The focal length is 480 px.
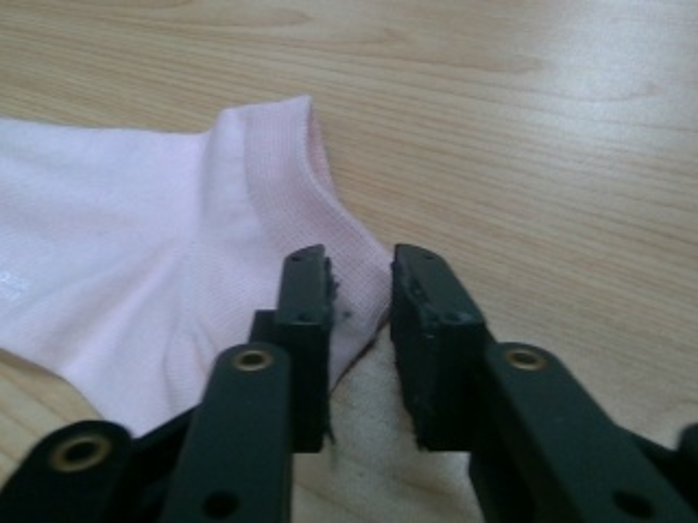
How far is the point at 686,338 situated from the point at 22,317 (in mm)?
157

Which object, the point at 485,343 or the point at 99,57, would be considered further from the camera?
the point at 99,57

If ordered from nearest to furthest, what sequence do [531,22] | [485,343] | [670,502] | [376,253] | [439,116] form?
[670,502], [485,343], [376,253], [439,116], [531,22]

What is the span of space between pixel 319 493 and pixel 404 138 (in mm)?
99

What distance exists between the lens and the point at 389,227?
0.127 m

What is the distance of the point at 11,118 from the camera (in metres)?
0.155

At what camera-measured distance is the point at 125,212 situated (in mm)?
129

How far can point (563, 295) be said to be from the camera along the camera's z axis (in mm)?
116

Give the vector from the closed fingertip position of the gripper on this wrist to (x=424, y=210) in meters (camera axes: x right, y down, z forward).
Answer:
(0.018, -0.020, 0.017)

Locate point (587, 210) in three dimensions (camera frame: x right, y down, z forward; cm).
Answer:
(6.3, -1.3, 12.8)

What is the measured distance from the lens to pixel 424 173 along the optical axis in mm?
136

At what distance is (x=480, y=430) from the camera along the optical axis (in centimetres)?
7.3

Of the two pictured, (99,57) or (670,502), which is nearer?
(670,502)

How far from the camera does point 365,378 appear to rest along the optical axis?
10.1 centimetres

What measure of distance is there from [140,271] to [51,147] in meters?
0.059

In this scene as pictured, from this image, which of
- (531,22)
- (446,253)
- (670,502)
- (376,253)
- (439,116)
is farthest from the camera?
(531,22)

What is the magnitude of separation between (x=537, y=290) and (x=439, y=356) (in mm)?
54

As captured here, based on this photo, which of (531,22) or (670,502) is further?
(531,22)

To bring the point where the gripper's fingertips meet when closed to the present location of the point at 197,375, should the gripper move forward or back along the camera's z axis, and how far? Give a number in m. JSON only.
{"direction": "back", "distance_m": 0.024}

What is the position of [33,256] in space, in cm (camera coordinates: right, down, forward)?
(-8.8, -0.2, 12.7)

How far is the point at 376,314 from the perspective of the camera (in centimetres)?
9.5

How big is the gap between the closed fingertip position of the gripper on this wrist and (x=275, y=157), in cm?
3.8

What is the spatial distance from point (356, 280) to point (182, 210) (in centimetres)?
6.0

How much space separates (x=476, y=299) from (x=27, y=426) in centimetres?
10.9

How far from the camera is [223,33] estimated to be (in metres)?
0.173

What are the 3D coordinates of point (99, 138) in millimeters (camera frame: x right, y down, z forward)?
(-78, -39, 144)

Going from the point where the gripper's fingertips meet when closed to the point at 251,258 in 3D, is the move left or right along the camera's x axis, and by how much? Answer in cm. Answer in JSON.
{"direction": "left", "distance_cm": 2.3}
